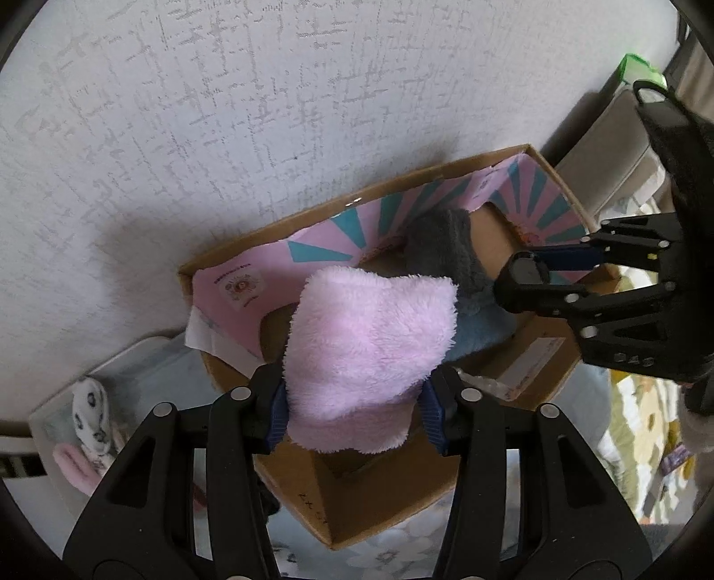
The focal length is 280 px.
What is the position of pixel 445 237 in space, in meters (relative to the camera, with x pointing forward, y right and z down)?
(0.198, 0.067, -0.040)

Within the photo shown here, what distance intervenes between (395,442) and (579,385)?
30.1cm

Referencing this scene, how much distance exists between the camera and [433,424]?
0.07m

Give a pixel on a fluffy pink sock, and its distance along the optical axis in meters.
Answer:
(366, 353), 0.081 meters

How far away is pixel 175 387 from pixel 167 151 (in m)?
0.21

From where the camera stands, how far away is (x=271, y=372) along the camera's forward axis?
3.51 inches

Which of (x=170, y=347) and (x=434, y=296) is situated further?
(x=170, y=347)

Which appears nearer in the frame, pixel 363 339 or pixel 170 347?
pixel 363 339

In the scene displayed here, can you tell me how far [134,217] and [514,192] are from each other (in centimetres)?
31.5

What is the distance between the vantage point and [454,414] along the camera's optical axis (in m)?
0.07

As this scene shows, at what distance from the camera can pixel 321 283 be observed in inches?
3.24

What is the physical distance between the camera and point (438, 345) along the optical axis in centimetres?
8.5

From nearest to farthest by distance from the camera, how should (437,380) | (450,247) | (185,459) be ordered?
(185,459)
(437,380)
(450,247)

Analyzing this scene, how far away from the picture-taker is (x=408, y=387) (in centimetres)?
8.9

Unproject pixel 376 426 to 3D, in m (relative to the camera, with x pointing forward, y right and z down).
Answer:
(0.094, 0.008, 0.051)

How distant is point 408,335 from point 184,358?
221 millimetres

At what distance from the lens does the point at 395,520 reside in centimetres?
9.8

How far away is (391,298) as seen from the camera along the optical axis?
0.275 feet
